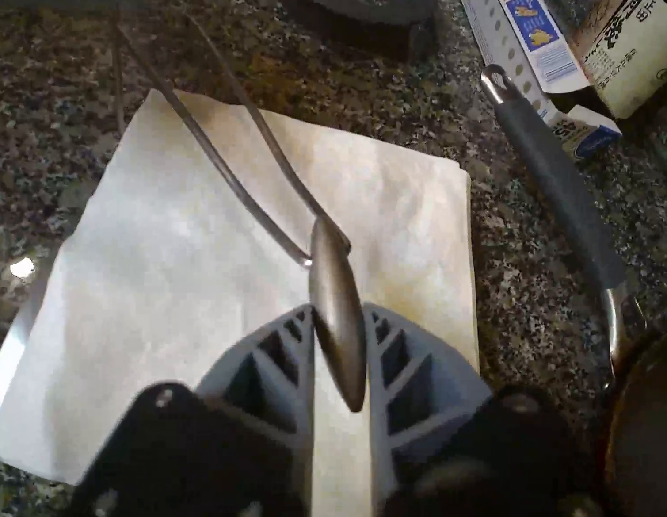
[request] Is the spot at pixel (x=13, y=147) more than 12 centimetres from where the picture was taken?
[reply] Yes
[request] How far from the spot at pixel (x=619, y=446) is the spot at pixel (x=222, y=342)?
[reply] Approximately 21.2 centimetres
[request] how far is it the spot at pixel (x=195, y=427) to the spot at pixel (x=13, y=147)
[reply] Approximately 22.3 centimetres
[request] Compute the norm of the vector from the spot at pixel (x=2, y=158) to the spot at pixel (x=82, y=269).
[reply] Approximately 11.2 centimetres
